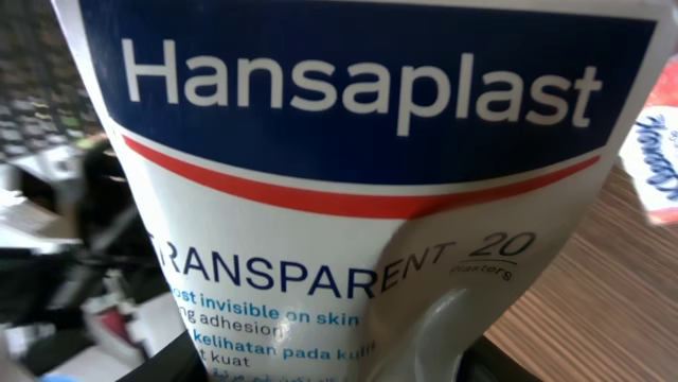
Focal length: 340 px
less depth (the point at <644, 320> vs the point at <245, 341>): the point at <245, 341>
the point at <244, 331> distance to camera: 6.1 centimetres
sensor-to-point at <231, 364> distance: 6.5 centimetres
straight-line distance the point at <137, 233> to the point at <245, 341>: 29.2 centimetres
